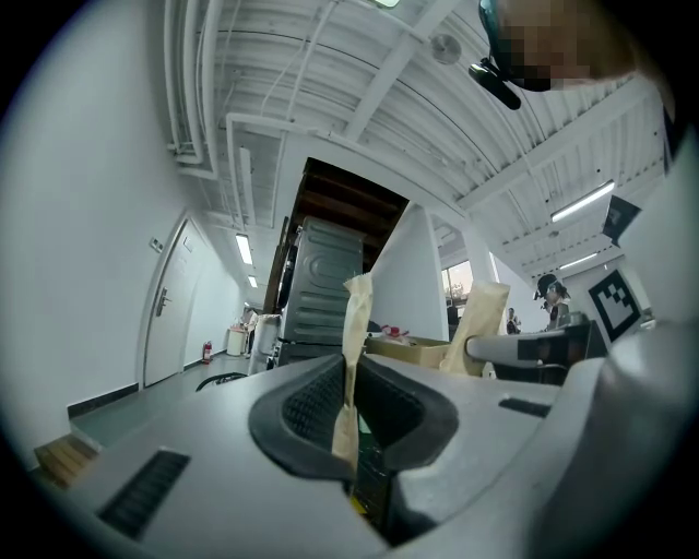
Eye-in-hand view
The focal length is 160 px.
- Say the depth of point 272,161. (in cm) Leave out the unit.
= 147.6
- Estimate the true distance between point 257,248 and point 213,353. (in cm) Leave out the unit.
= 250.4
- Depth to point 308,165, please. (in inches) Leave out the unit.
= 55.2
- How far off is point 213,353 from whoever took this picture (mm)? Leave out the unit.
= 2804
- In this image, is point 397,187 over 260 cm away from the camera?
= no
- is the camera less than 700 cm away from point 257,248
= yes
